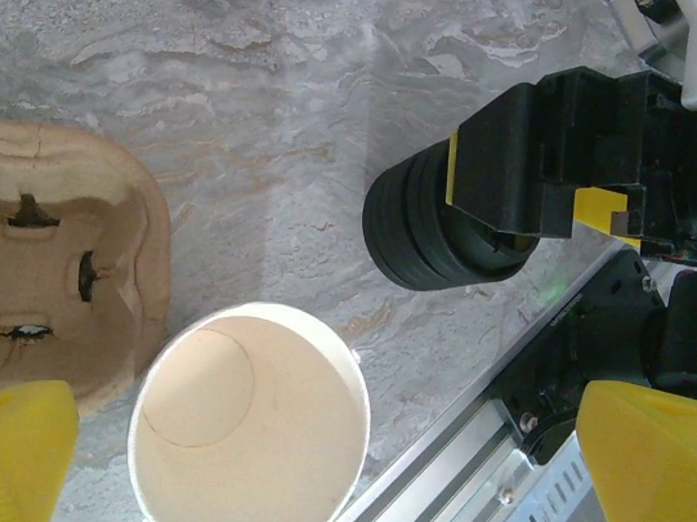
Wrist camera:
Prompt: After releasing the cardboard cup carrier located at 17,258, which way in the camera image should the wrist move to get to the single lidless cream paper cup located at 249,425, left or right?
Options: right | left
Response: right

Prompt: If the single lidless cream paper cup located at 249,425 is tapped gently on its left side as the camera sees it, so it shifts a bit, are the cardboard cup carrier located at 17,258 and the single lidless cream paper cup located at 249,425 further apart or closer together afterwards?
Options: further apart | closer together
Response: further apart

